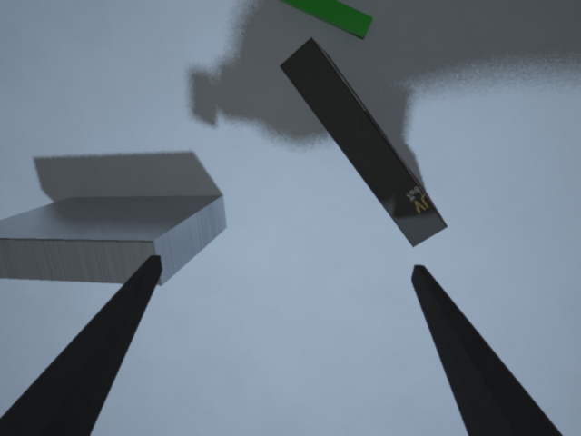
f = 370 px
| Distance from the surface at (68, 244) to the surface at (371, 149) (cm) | 17.9 |
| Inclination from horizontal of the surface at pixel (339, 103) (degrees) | 0 |
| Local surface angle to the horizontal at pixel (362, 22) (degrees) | 1 |
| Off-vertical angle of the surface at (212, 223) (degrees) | 0 |
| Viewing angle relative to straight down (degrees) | 21 |
